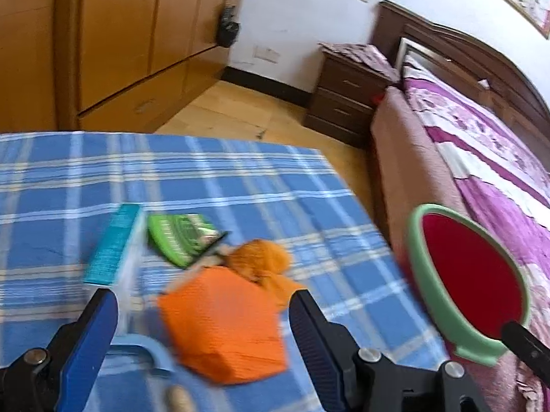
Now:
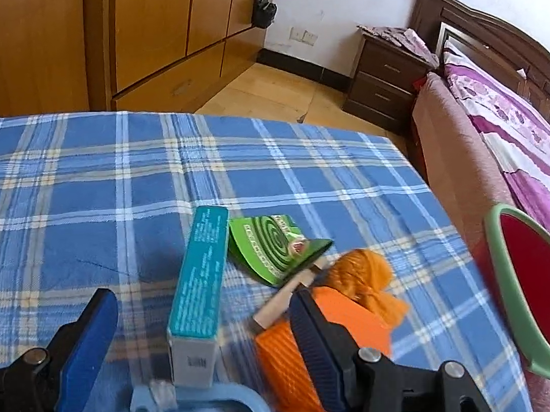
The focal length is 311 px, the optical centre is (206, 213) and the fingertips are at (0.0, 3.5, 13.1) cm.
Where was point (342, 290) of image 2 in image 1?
[239, 271]
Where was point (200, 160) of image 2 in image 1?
[136, 172]
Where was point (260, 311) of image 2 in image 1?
[169, 285]
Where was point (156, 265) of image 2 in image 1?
[92, 250]
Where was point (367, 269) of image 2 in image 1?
[264, 255]
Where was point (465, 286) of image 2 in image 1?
[377, 275]
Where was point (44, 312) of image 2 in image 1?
[9, 284]
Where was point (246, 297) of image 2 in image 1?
[161, 276]
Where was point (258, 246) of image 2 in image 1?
[173, 237]
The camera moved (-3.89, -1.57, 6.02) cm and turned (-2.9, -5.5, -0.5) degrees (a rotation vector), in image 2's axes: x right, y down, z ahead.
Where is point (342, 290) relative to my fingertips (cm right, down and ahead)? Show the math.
Match in image 1: (239, 271)
Lens distortion: too large to triangulate
Depth by eye ≈ 18.6 cm
Right of the camera ≈ 8.9 cm
Down from the camera ≈ 5.0 cm
From the fingertips = (right, down, depth) - fingertips = (8.9, 5.0, 18.6) - (0.0, 3.5, 13.1) = (8.9, 1.5, 5.5) cm
Would closing now pinch that exact spot? no
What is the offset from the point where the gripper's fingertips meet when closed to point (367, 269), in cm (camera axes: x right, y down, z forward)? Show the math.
Match in image 1: (264, 255)
Lens distortion: too large to triangulate
Depth by eye ≈ 19.0 cm
Right of the camera ≈ 11.0 cm
Down from the camera ≈ 3.8 cm
From the fingertips = (right, down, depth) - fingertips = (11.0, 3.8, 19.0) - (0.0, 3.5, 13.1) = (11.0, 0.3, 5.9) cm
Would closing now pinch that exact spot? no
